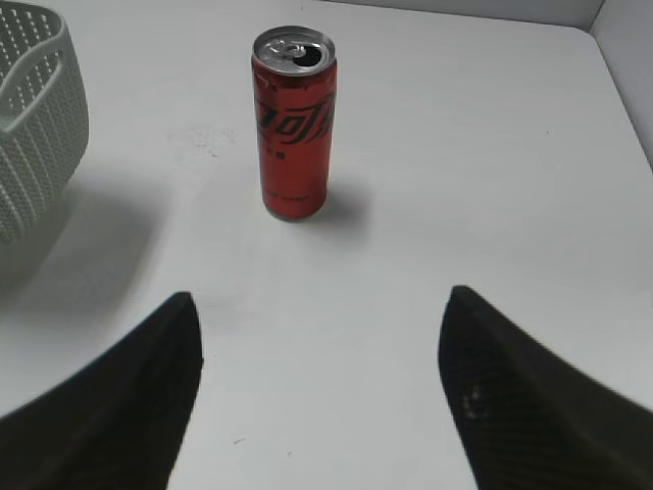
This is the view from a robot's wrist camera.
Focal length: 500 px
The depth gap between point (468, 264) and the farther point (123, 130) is 7 cm.
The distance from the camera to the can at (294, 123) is 33 cm.
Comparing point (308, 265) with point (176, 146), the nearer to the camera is point (308, 265).
